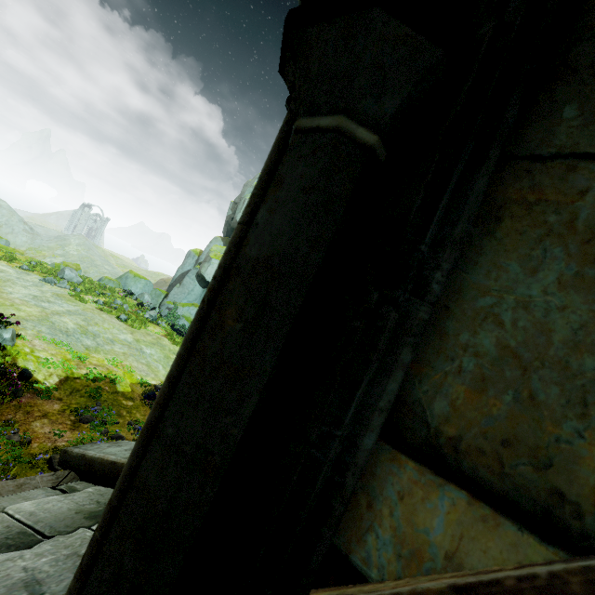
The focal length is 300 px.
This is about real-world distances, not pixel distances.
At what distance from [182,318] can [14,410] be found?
62.9 feet

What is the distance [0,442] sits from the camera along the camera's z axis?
845 centimetres

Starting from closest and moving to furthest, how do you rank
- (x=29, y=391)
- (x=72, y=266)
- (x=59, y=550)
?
1. (x=59, y=550)
2. (x=29, y=391)
3. (x=72, y=266)

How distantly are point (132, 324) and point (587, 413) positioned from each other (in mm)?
23628

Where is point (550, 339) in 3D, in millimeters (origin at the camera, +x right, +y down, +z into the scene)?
(442, 74, 520)

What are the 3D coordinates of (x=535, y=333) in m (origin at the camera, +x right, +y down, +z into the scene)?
(0.43, 0.06, 0.53)

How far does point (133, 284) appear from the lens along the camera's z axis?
3003 centimetres

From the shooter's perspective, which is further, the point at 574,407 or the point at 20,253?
the point at 20,253

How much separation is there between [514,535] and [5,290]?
23059 millimetres

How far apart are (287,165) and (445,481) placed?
67 centimetres

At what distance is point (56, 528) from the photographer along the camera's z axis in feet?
5.32

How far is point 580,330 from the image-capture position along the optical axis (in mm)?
502

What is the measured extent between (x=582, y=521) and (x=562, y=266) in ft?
1.33

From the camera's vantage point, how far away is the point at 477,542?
1.64ft

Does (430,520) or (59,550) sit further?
(59,550)

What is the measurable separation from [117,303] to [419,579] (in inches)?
1060

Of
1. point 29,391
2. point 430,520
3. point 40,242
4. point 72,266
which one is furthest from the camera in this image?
point 40,242

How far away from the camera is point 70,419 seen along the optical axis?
10.8m

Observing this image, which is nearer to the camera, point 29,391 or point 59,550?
point 59,550

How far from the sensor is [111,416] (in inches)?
467

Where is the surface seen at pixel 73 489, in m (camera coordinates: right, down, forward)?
(-1.75, 1.50, 2.32)

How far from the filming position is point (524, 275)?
564 millimetres

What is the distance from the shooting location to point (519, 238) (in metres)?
0.59
